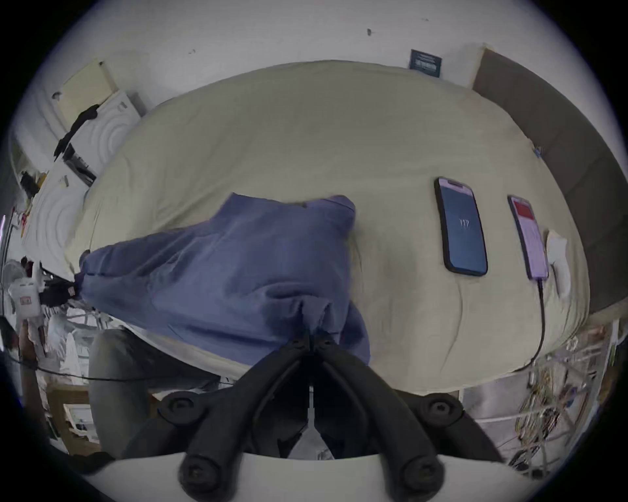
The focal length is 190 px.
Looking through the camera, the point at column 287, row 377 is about 2.6 inches away.
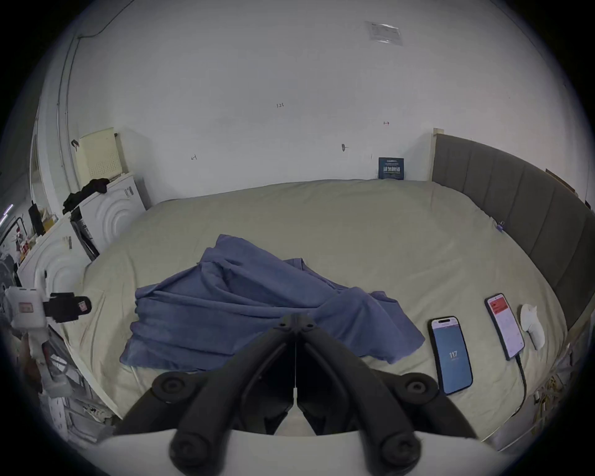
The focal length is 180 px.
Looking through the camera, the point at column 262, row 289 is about 13.1 inches away.
